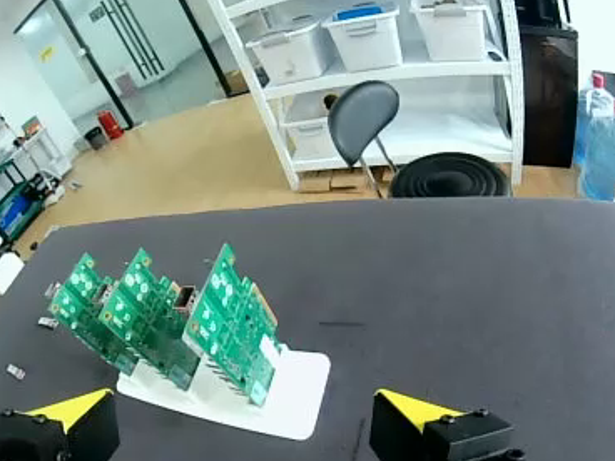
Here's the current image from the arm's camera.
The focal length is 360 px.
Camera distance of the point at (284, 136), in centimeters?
Somewhere near 168.7 cm.
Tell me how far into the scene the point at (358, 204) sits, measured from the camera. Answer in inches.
I'd say 17.3 in.
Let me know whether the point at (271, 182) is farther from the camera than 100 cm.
Yes.
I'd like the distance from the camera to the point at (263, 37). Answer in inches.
52.1 in or so.
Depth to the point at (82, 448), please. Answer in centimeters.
The depth is 6.6 cm.
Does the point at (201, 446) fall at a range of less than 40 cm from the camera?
Yes.
